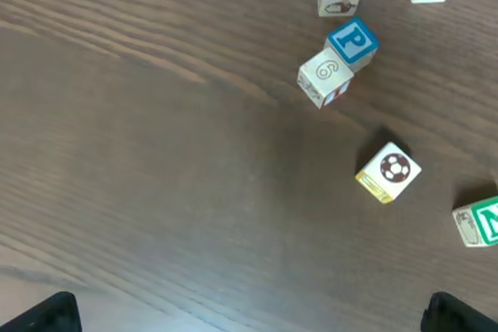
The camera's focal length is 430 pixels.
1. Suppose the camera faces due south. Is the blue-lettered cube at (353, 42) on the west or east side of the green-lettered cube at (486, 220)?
East.
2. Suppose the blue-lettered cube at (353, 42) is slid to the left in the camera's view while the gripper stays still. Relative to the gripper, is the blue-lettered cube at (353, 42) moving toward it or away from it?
Toward it.
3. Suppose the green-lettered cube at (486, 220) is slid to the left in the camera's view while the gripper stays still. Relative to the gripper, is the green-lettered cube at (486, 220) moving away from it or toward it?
Toward it.
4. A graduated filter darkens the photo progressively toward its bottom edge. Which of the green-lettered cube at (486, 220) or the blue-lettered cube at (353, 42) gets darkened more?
The green-lettered cube.
